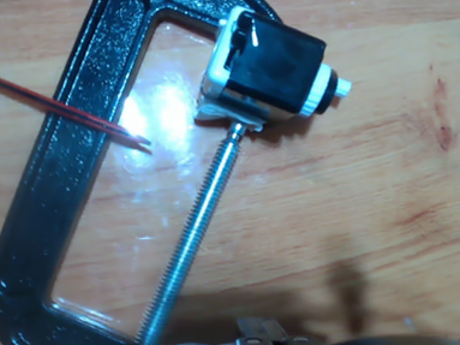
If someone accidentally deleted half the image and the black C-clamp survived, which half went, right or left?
Right
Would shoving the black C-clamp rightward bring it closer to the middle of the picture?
Yes
